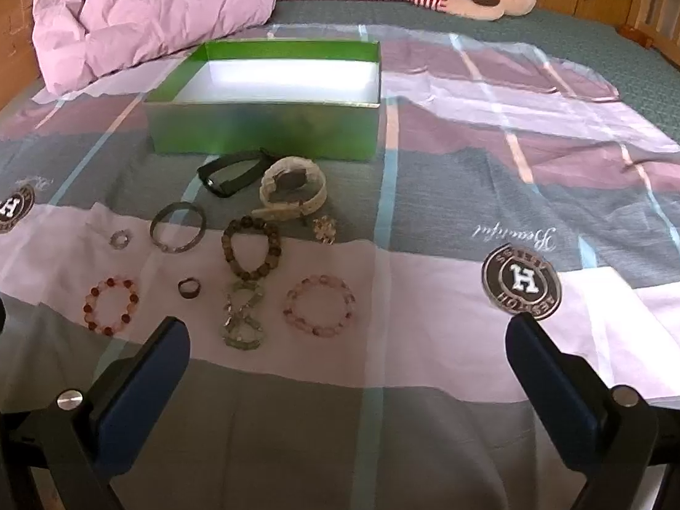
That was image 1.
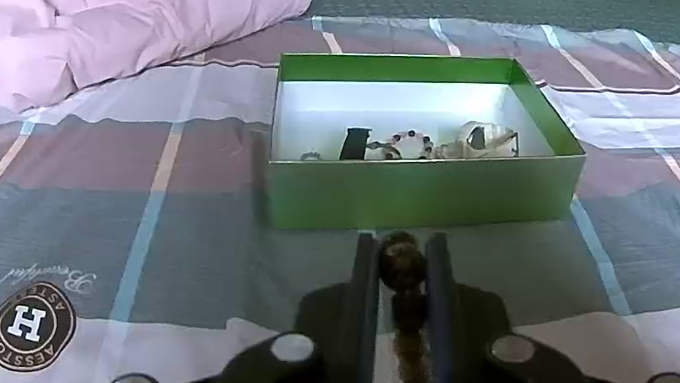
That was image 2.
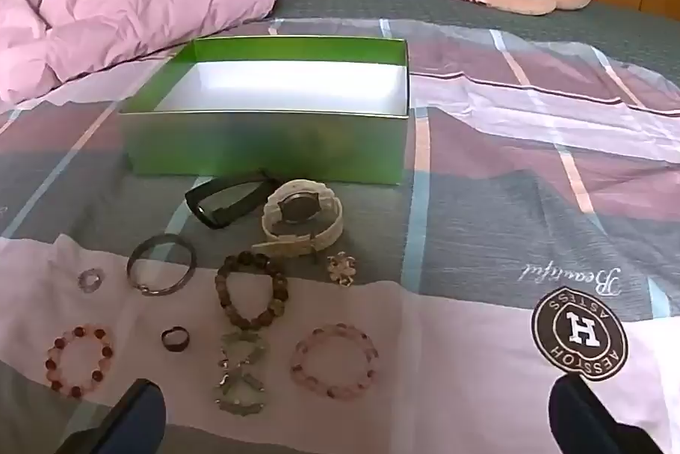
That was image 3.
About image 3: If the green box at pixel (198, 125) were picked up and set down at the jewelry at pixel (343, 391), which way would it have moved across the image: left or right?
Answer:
Right.
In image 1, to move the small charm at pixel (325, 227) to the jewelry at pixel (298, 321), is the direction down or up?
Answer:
Down.
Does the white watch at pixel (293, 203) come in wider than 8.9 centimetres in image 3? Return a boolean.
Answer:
False
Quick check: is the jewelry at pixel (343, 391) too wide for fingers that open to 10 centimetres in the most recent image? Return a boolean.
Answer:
False
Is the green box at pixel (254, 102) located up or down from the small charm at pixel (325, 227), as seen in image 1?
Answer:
Up.
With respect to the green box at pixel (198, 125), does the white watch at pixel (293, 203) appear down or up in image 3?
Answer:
Down.
